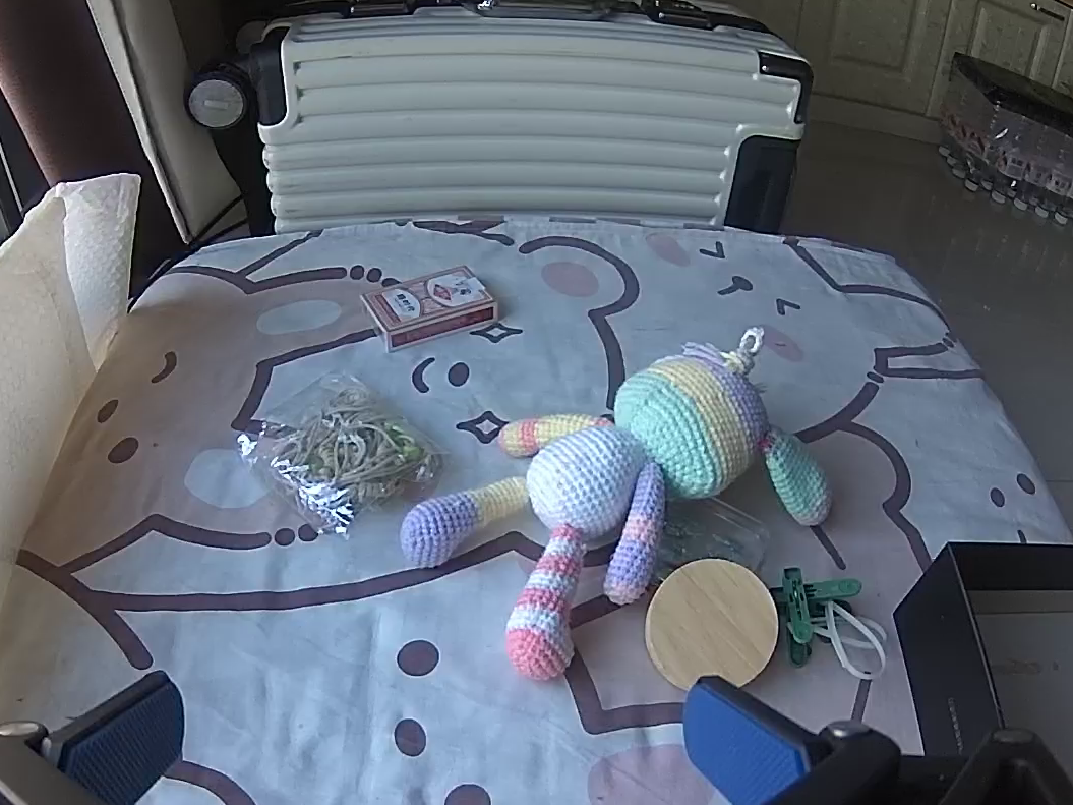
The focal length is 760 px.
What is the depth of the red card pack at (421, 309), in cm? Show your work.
True size ≈ 9.0 cm
Opposite edges: (375, 322), (489, 290)
Size in pixels = √((489 - 375)² + (322 - 290)²) = 118 px
Distance from the camera = focal length · true size / size in pixels = 760 · 9.0 / 118 = 58.0 cm
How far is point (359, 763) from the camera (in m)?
0.347
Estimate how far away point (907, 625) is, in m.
0.359
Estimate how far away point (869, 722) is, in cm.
34.0
